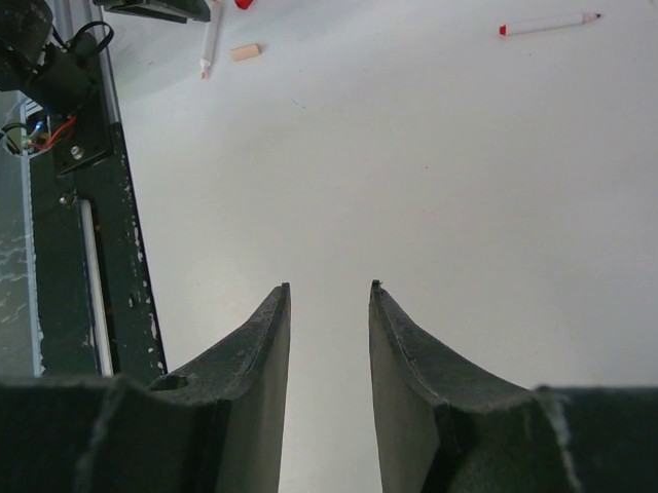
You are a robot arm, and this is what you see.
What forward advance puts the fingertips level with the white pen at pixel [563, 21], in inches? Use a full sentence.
The forward distance from the fingertips along the approach axis to the white pen at pixel [563, 21] is 13.2 in.
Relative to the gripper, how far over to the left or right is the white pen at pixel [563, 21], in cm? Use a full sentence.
The sideways correction needed to align the end effector with the white pen at pixel [563, 21] is 21.3 cm to the right.
